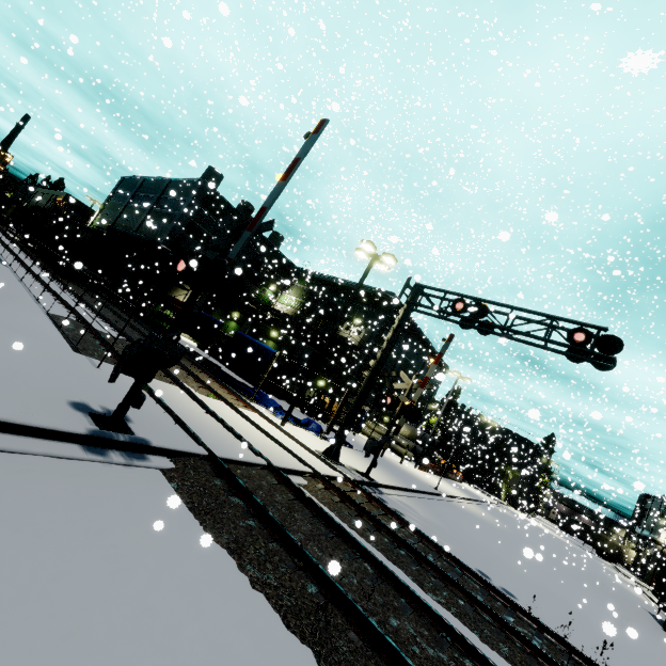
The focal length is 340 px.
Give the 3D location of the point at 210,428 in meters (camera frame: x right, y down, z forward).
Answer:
(-3.51, 2.75, 9.84)

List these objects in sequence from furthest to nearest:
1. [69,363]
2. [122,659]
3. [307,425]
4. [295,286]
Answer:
[295,286] → [307,425] → [69,363] → [122,659]

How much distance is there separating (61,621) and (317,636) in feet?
9.66

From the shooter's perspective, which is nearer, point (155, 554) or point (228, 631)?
point (228, 631)

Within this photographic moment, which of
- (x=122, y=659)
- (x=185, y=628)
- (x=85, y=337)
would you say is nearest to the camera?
(x=122, y=659)

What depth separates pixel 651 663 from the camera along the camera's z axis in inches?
468

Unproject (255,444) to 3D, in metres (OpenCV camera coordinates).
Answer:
(-2.41, 3.49, 10.72)

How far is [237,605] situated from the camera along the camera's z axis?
168 inches

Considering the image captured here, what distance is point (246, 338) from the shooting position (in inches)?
830

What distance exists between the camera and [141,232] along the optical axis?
125 feet

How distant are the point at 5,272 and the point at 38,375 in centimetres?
1545

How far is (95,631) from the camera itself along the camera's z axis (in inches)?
120

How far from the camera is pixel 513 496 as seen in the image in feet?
202

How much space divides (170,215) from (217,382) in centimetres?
2568

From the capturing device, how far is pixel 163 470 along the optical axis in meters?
6.52

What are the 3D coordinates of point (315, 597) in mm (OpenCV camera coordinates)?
(-255, 3902, 5061)

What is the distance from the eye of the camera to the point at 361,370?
50.4 ft

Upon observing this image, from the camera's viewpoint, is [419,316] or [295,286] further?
[295,286]

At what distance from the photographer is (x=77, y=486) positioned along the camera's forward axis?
480 centimetres

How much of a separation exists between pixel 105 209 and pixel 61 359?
50.3m

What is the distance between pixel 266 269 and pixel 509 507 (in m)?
54.5

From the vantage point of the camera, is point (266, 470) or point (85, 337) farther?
point (85, 337)

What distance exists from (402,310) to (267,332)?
64.2 feet
